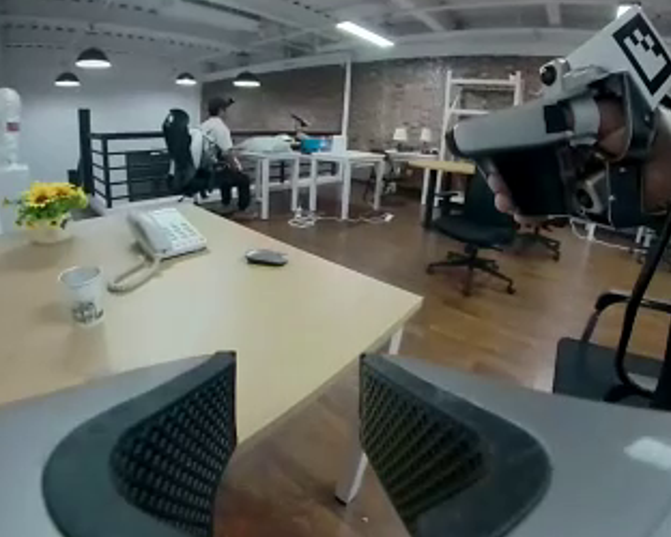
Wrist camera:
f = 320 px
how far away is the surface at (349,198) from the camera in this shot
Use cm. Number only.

466.6

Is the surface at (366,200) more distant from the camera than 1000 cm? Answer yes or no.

No

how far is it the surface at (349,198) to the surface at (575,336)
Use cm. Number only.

341.8

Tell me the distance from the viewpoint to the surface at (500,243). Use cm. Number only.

218.5

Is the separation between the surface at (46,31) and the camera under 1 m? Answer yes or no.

No

